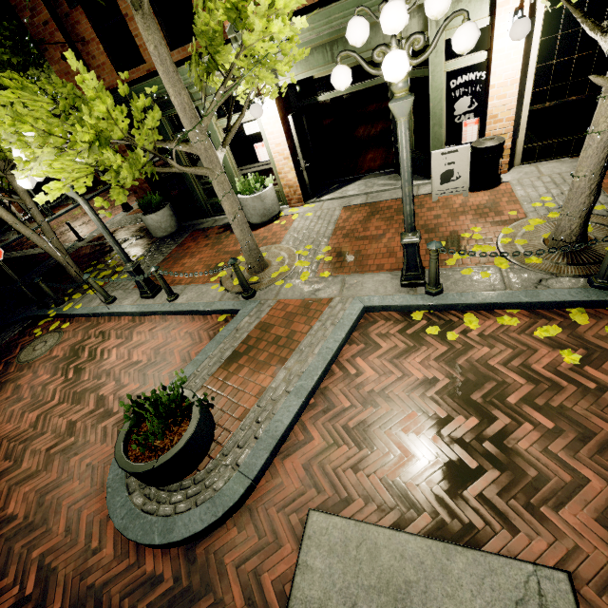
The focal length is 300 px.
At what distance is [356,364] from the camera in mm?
4234

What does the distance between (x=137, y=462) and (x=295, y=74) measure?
26.4 feet

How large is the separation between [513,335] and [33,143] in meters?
6.32

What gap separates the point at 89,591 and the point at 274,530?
6.40ft

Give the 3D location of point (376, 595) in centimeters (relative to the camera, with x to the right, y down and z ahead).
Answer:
(58, 234, 244)

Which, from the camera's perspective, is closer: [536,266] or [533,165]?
[536,266]

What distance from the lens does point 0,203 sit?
7305mm

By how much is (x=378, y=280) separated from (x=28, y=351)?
8.05 m

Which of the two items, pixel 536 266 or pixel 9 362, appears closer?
pixel 536 266

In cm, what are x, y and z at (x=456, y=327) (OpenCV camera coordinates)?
(213, 33, 425)

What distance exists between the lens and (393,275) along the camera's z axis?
5.29 m

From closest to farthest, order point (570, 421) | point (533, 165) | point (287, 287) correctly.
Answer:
point (570, 421) < point (287, 287) < point (533, 165)

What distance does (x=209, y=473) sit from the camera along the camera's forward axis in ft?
11.4

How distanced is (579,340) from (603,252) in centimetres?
171

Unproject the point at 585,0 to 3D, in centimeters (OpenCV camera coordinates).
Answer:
(488, -525, 526)

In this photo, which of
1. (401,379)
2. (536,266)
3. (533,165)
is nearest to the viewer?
(401,379)

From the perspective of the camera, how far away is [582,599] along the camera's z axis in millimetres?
2152

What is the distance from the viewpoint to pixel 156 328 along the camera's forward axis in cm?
634

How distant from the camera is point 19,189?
24.7 feet

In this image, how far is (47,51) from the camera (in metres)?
7.77

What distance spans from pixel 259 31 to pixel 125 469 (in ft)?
15.6

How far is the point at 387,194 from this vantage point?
7898 mm

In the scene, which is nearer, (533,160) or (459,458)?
(459,458)
